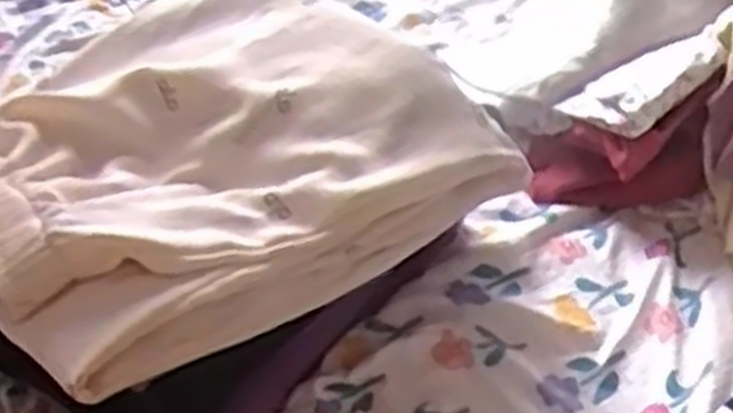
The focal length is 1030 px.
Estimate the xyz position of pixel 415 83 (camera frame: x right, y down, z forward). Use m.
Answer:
(0.033, -0.081, 0.685)

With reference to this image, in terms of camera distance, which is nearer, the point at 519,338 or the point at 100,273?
the point at 100,273

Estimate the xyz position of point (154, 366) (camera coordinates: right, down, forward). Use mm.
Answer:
(-116, 88, 583)

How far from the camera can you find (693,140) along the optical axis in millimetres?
768

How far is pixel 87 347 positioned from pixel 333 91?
0.774 ft

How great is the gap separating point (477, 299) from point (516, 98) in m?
0.178

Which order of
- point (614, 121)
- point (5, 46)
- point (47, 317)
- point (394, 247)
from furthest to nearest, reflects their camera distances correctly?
1. point (5, 46)
2. point (614, 121)
3. point (394, 247)
4. point (47, 317)

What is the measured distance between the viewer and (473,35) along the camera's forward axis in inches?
39.49

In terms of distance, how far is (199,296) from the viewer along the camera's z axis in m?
0.594

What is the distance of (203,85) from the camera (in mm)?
719

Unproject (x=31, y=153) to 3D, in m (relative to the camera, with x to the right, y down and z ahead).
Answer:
(-0.219, -0.035, 0.703)

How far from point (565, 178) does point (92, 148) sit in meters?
0.358

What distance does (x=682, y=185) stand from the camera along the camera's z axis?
794 millimetres

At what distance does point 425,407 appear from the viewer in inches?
26.60

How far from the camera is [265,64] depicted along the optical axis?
0.727 m

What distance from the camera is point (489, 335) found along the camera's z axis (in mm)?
721

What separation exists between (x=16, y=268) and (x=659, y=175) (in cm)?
47.0

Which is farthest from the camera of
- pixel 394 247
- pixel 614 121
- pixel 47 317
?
pixel 614 121

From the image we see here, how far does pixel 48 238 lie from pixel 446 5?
0.573m

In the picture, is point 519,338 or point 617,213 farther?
point 617,213

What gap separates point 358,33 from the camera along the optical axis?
72.8cm

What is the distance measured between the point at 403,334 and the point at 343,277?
0.084 m
